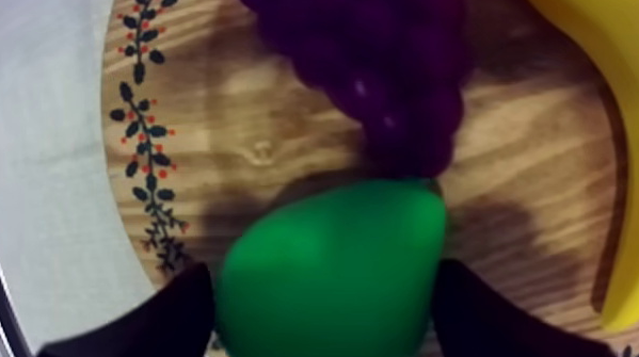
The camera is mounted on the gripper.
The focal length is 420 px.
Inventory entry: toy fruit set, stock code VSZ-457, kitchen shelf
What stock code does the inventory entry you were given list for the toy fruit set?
The stock code listed is VSZ-457.
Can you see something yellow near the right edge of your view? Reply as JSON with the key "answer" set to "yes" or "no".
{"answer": "yes"}
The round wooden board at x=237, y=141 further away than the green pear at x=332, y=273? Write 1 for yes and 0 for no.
1
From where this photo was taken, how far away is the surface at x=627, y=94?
0.103 meters
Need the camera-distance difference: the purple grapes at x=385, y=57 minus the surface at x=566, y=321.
-0.034 meters
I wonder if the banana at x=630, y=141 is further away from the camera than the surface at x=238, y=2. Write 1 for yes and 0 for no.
0
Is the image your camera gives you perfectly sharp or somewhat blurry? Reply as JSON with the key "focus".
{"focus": "somewhat blurry"}
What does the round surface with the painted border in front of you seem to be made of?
Wood
